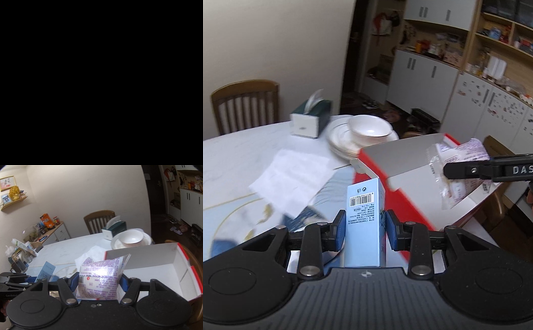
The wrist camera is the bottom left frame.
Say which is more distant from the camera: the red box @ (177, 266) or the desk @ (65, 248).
the desk
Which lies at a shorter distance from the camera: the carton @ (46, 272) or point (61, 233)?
the carton @ (46, 272)
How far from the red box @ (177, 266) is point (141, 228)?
114.6 centimetres
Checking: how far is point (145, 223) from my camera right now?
122.6 centimetres
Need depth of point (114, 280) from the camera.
10.9 centimetres
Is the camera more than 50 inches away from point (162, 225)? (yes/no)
yes
